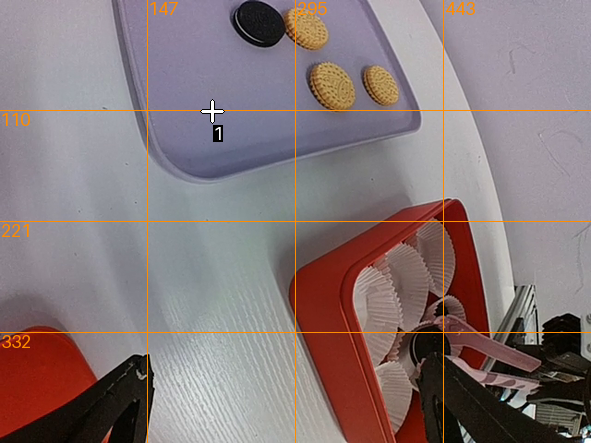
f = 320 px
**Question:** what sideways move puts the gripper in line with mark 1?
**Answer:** 5.1 cm to the left

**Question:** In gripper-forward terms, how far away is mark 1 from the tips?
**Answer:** 15.2 cm

